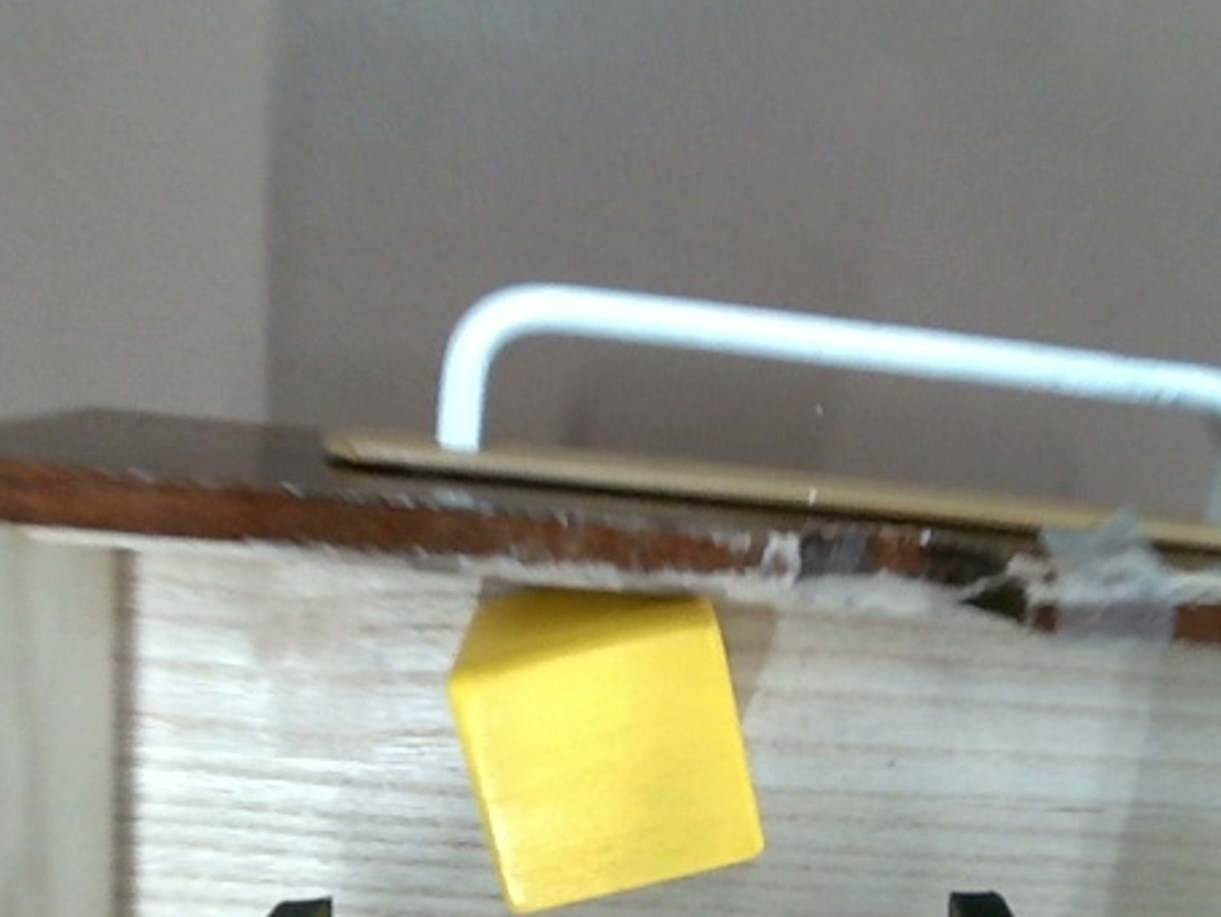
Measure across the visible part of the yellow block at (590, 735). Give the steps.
Physical size ≈ 4.9 cm
Edges: (465, 764), (735, 702)
Size in pixels = √((735 − 465)² + (764 − 702)²) = 277 px
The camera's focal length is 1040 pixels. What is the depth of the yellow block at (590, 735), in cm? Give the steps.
Depth = focal length × physical size ÷ size in pixels = 1040 × 4.9 ÷ 277 = 18.4 cm
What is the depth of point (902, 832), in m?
0.255
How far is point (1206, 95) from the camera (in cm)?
32.0
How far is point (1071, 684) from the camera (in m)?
0.249
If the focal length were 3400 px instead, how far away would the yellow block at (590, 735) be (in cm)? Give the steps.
Depth = focal length × physical size ÷ size in pixels = 3400 × 4.9 ÷ 277 = 60.1 cm
